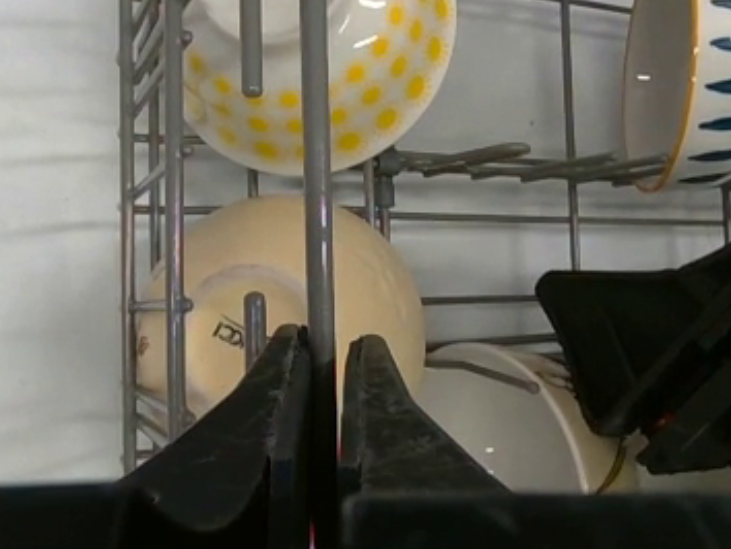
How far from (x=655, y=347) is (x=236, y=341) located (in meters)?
0.15

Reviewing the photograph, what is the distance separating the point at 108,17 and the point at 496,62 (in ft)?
0.64

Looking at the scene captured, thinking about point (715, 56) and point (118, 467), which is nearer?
point (715, 56)

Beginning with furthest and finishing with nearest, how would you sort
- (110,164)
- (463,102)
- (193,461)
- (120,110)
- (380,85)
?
(463,102)
(110,164)
(120,110)
(380,85)
(193,461)

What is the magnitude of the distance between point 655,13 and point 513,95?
0.08m

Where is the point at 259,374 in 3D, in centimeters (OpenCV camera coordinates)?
(-1.6, 1.5, 11.9)

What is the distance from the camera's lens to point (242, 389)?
112 millimetres

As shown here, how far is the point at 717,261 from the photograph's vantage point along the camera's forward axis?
0.892ft

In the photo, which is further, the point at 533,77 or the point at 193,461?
the point at 533,77

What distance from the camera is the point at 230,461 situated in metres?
0.09

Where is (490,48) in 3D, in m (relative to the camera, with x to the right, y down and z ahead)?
(0.065, -0.119, 0.420)

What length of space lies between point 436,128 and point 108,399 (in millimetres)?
201

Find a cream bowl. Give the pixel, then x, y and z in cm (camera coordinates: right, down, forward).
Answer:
(376, 294), at (0.4, 0.7, 27.2)

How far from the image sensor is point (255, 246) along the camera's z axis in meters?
0.27

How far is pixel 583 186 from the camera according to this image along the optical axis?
433 mm

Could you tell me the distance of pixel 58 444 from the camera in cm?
33.2

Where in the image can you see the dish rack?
(133, 62)

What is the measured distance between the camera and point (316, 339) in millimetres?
132

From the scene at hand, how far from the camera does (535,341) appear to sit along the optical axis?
0.41 m
